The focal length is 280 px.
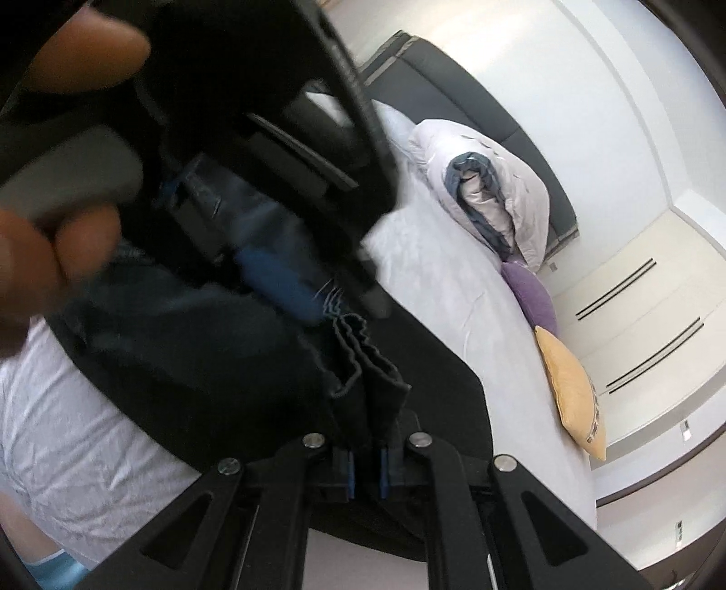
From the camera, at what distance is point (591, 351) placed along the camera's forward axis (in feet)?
5.377

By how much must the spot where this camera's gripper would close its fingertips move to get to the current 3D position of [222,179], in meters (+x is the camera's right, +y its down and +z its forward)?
(-0.132, -0.160, 0.085)

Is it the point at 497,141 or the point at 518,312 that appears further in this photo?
the point at 497,141

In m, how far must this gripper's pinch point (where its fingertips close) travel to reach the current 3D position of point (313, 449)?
0.052

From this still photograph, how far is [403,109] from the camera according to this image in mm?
1424

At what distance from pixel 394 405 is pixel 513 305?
2.875ft

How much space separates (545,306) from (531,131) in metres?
1.475

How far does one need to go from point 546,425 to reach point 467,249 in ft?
1.730

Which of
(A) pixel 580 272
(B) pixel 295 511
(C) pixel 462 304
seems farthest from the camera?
(A) pixel 580 272

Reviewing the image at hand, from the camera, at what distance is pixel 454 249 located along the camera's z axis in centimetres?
67.8

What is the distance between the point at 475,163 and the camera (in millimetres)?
772

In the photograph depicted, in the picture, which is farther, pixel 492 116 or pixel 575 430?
pixel 492 116

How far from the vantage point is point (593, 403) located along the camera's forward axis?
0.576 m

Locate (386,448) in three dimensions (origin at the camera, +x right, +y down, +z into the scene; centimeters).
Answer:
(0.8, 4.5, 8.4)

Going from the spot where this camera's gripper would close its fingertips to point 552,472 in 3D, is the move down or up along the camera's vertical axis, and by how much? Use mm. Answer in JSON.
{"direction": "down", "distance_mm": 295}

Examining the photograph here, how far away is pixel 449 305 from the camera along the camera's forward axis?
0.460 metres

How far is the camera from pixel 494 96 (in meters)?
1.321

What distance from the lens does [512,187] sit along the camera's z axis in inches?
34.24

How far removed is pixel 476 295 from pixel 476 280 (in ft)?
0.272

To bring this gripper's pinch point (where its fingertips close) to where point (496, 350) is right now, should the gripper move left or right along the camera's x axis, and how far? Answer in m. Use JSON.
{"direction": "right", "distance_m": 0.261}

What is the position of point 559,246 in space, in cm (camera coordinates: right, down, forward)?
(159.7, -54.0, 181.4)

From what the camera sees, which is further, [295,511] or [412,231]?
[412,231]

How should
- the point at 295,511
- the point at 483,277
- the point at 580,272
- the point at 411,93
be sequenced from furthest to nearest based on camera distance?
the point at 580,272
the point at 411,93
the point at 483,277
the point at 295,511

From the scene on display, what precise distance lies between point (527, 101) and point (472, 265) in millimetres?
1691

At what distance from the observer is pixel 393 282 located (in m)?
0.380

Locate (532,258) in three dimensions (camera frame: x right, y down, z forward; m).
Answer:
(0.767, -0.246, 1.083)

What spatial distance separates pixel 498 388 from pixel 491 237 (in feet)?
2.544
